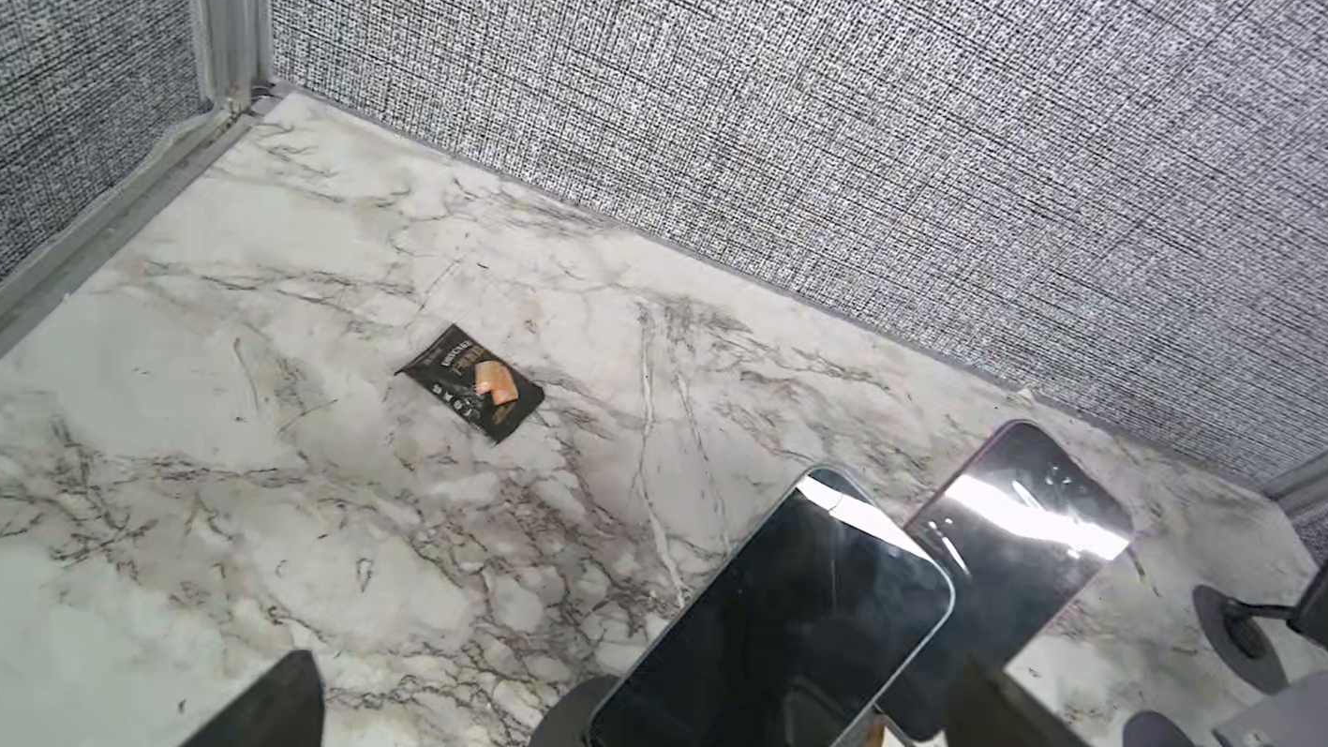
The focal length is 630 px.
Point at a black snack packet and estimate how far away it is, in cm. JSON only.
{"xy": [456, 365], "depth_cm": 38.8}
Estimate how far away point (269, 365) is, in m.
0.365
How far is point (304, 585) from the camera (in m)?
0.303
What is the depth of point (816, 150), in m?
0.552
